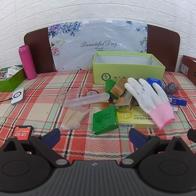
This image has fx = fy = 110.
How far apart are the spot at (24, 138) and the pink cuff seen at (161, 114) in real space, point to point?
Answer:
Estimated: 36.5 centimetres.
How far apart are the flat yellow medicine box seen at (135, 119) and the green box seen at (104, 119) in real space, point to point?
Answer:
Estimated: 7.9 centimetres.
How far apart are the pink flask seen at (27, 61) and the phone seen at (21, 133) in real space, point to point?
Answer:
Estimated: 40.1 centimetres.
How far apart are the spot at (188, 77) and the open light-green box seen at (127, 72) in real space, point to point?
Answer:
Estimated: 41.0 centimetres.
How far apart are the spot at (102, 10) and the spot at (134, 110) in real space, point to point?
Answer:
Estimated: 46.4 centimetres.
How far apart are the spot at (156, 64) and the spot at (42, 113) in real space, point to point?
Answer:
Estimated: 48.6 centimetres.
